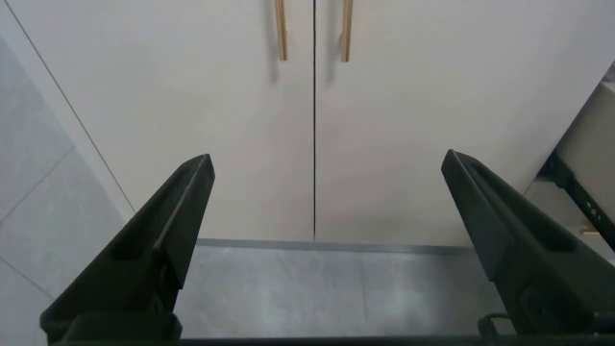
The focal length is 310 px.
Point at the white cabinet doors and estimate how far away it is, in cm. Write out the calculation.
Position in the image: (413, 125)
Edges: (316, 123), (570, 123)
Apparent size = 570 - 316 = 254 px
Real size ≈ 39.9 cm
Distance = focal length * real size / apparent size = 310 * 39.9 / 254 = 48.7 cm
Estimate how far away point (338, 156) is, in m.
0.55
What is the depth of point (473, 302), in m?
0.72
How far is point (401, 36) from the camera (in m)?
0.41
